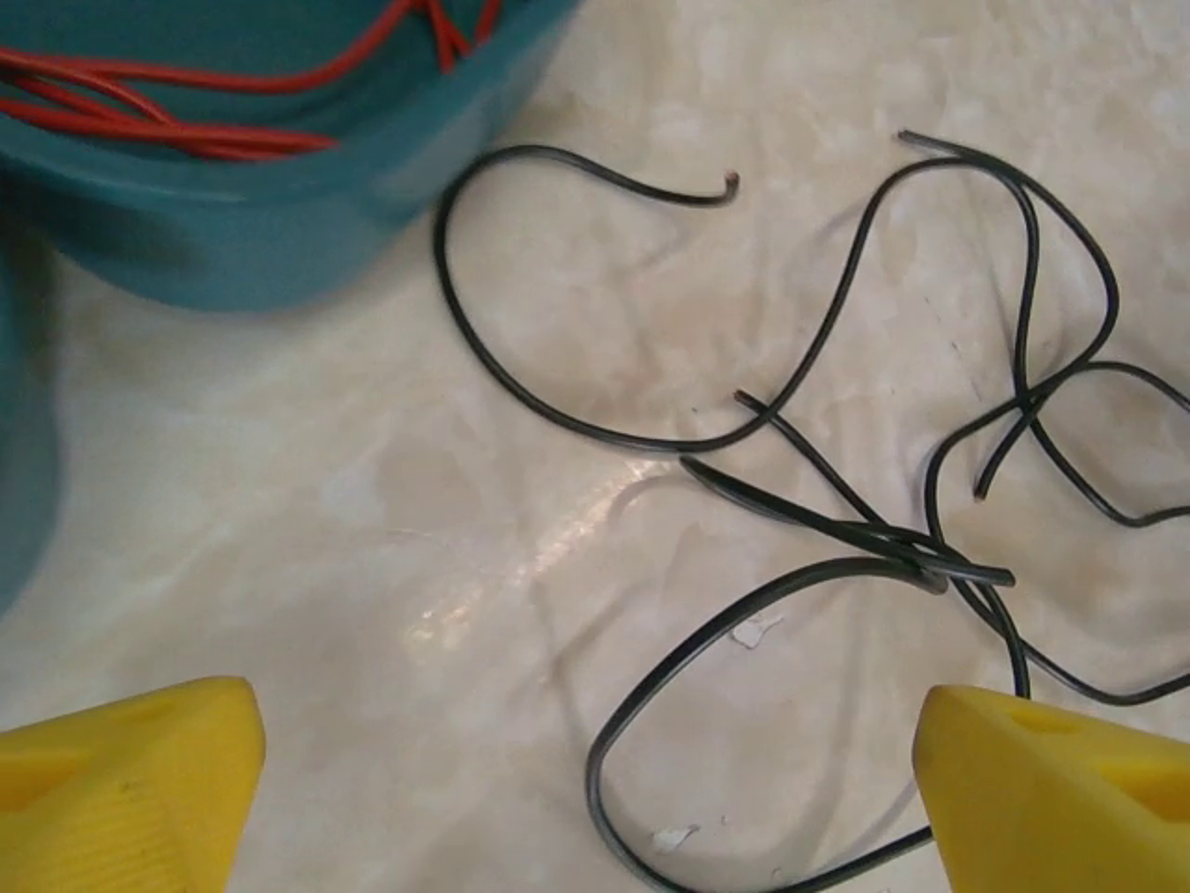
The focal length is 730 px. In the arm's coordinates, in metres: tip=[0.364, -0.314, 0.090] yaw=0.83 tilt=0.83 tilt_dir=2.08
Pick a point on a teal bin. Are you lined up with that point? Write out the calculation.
Teal bin: at (183, 231)
Going straight down, the gripper lands at: (475, 709)
Error right in the image ~ -0.061 m
Error up in the image ~ 0.069 m
Image right, in the arm's axes = (cos(yaw), sin(yaw)) = (cos(0.83), sin(0.83)) = (0.675, 0.738)
Image up, in the arm's axes = (-sin(yaw), cos(yaw)) = (-0.738, 0.675)
Move = error right * image right + error up * image up = -0.061 * (0.675, 0.738) + 0.069 * (-0.738, 0.675) = (-0.092, 0.002) m
Target = tip + move = (0.364, -0.314) + (-0.092, 0.002) = (0.272, -0.312) m
Distance to move = sqrt((-0.092)**2 + 0.002**2) = 0.092 m
Lined up (within 0.02 m)? 0.092 >= 0.02, so no
